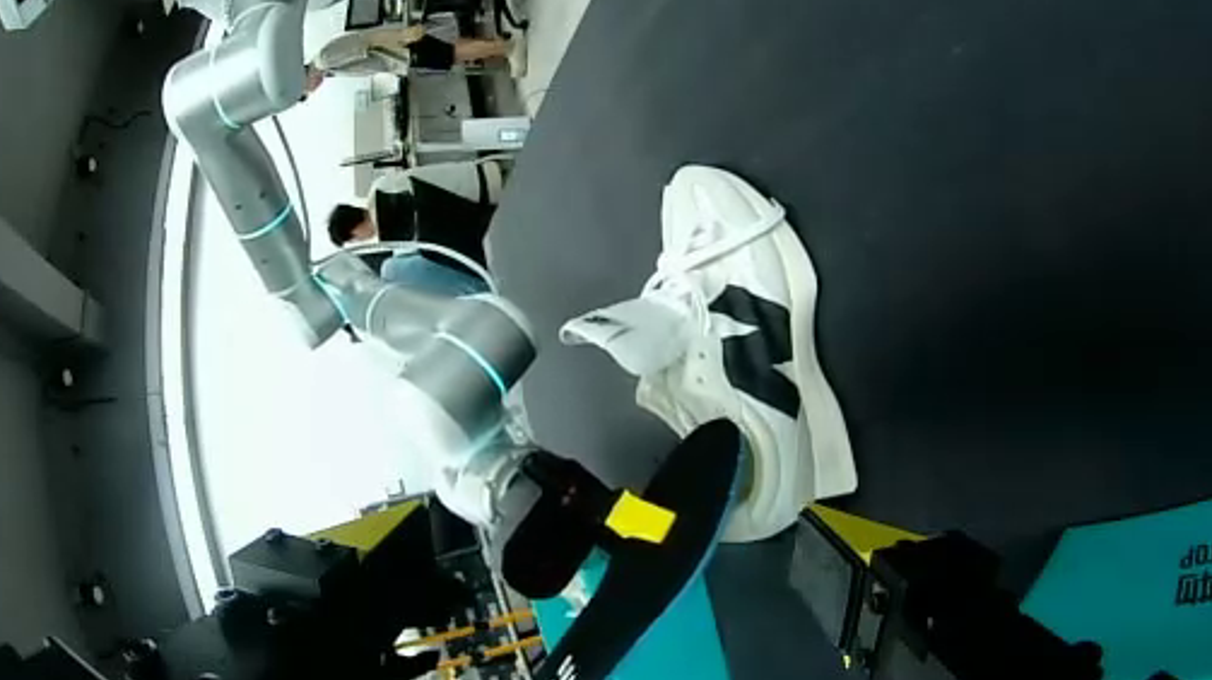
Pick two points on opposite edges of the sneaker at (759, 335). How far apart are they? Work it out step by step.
Real size ≈ 14.3 cm
Edge pixels: (660, 416), (815, 290)
Apparent size = √((815 − 660)² + (416 − 290)²) = 200 px
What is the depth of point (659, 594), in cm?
25.1
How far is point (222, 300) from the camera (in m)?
2.731
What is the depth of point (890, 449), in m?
0.302
